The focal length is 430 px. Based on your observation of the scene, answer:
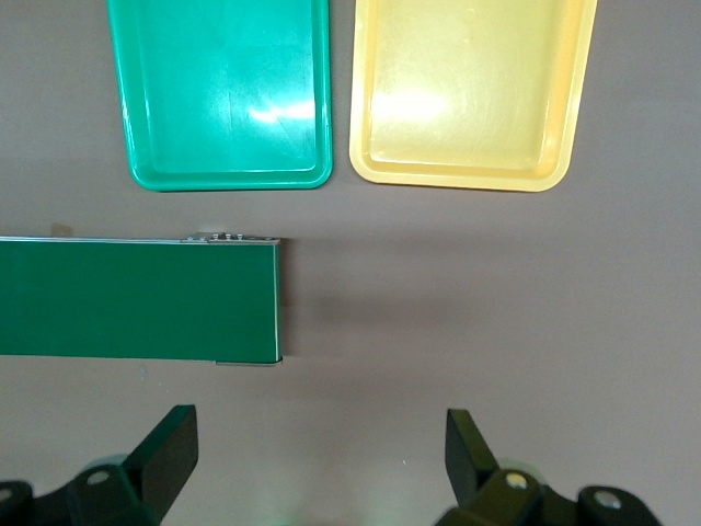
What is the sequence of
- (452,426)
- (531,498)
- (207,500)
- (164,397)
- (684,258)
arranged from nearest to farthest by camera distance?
(531,498)
(452,426)
(684,258)
(164,397)
(207,500)

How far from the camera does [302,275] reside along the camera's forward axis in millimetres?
572

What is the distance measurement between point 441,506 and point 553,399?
24.4 cm

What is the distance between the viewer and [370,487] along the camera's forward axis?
65.4cm

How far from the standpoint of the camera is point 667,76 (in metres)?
0.501

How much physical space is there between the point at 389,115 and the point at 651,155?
1.081 feet

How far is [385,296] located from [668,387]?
16.86 inches

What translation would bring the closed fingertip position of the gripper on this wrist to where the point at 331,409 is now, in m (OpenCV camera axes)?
(-0.022, 0.152, 0.457)

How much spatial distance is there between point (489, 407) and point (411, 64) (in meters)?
0.477

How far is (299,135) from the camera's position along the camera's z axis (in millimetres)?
528

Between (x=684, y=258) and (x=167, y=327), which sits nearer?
(x=167, y=327)

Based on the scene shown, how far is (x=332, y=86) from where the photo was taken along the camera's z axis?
514 millimetres

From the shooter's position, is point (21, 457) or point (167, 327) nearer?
point (167, 327)

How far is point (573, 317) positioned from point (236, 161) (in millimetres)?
495

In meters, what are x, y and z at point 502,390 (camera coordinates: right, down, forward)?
(0.214, 0.181, 0.606)

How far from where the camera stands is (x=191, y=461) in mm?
144

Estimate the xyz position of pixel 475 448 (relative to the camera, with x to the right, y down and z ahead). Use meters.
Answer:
(0.035, 0.052, 0.120)

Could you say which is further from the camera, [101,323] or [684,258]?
[684,258]

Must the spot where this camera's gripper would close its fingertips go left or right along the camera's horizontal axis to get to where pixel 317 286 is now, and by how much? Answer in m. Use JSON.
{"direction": "left", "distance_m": 0.038}

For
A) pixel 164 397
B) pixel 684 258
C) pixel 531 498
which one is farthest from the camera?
pixel 164 397

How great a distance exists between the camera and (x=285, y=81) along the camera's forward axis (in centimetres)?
51.4

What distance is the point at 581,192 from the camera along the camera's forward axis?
0.535m

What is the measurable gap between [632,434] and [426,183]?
0.486 meters

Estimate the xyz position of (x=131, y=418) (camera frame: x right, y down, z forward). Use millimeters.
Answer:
(-333, 230, 632)

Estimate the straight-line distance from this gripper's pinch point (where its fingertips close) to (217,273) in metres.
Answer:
0.376

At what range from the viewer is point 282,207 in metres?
0.551

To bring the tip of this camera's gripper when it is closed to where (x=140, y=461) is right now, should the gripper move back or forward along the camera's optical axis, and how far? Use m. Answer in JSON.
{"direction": "back", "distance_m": 0.049}
